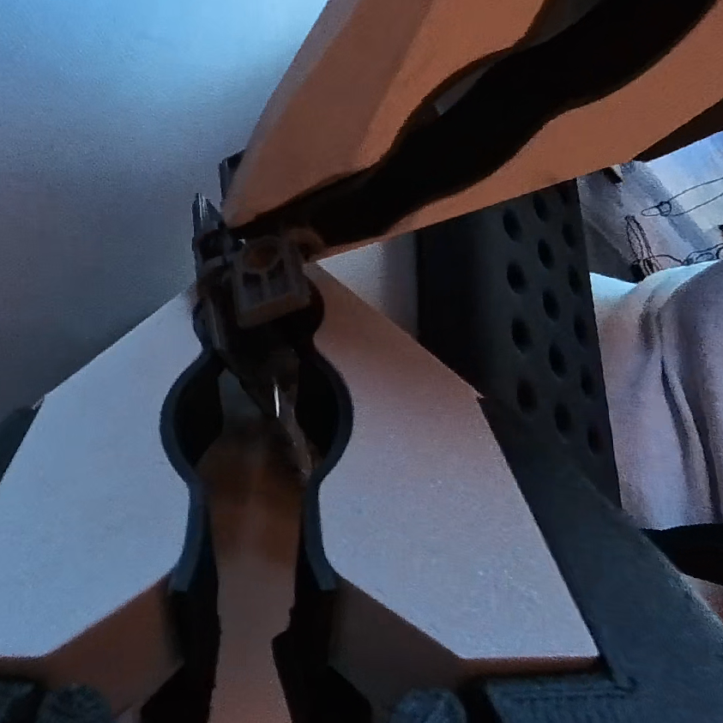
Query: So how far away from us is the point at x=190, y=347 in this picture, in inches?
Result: ~4.1 in
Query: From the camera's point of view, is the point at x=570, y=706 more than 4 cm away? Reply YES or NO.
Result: YES
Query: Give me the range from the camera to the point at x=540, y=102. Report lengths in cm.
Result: ~11.0 cm
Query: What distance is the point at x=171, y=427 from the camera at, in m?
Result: ~0.090 m
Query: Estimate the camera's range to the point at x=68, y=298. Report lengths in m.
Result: ~0.129 m
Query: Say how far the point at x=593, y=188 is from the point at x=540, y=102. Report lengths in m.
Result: ~2.378 m
